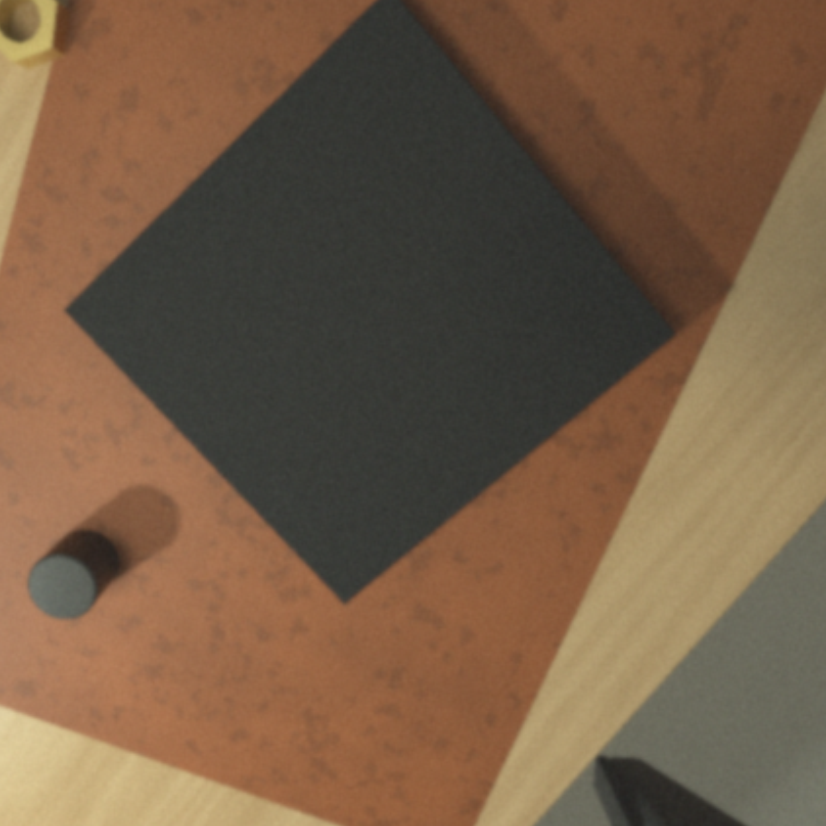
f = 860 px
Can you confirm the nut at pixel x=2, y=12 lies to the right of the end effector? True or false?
False.

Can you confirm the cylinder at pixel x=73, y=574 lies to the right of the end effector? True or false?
False.

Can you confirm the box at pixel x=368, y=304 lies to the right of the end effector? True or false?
True.

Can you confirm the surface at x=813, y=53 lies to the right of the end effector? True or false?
True.

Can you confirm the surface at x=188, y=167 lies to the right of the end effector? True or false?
False.

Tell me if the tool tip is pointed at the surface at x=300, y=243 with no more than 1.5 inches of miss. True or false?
False.

